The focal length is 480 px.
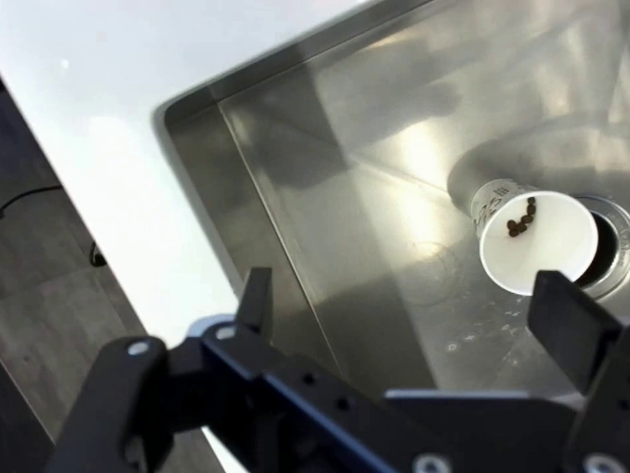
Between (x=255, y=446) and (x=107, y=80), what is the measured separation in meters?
0.301

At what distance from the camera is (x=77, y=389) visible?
149.7 centimetres

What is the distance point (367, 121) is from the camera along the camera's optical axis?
0.481m

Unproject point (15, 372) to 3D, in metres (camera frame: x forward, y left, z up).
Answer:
(1.494, 0.936, -0.424)

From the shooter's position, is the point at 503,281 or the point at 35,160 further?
the point at 35,160

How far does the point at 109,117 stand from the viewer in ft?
1.097

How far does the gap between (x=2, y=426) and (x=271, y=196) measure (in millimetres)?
1561

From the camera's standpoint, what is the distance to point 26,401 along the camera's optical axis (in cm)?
152.7

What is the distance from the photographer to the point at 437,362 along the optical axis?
55.8 cm

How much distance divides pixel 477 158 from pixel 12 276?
1.387 meters

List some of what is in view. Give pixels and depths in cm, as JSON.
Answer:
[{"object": "sink", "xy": [345, 262], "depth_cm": 52.9}]

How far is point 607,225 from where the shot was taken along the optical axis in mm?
494

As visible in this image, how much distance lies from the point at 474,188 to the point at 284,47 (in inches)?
10.49

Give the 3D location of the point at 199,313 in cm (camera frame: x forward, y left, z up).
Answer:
(37.5, 9.0, -6.0)

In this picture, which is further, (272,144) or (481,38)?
(272,144)

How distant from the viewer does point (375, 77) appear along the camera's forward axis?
0.466 meters

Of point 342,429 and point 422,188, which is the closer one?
point 342,429

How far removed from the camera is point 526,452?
8.2 centimetres
